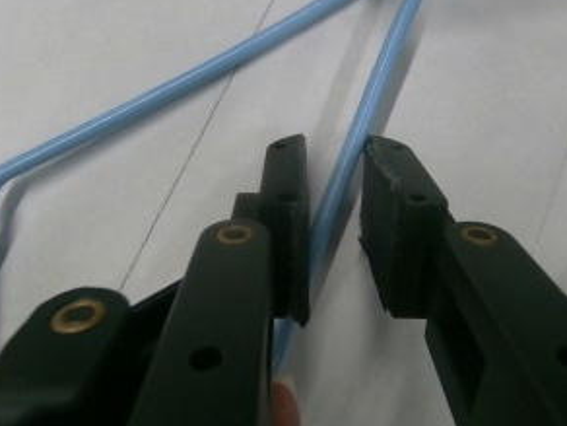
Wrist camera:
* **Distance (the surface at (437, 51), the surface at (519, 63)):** 0.023 meters.
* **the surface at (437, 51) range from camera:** 0.116 meters.
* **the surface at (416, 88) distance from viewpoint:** 0.115 meters.
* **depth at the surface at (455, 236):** 0.072 meters.
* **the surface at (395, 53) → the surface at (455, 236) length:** 0.063 meters.
